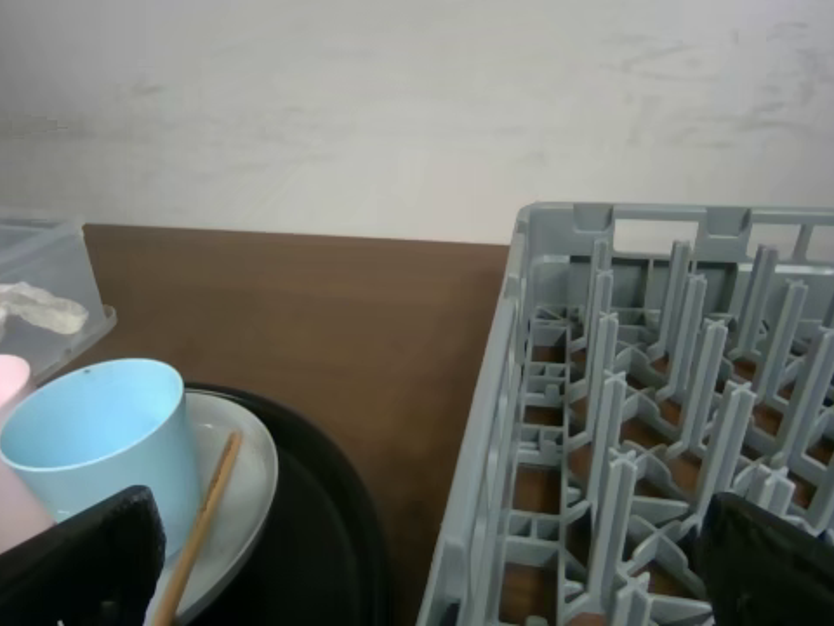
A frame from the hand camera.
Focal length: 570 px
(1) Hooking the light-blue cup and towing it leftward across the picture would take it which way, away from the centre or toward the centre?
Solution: away from the centre
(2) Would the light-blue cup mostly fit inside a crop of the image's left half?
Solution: yes
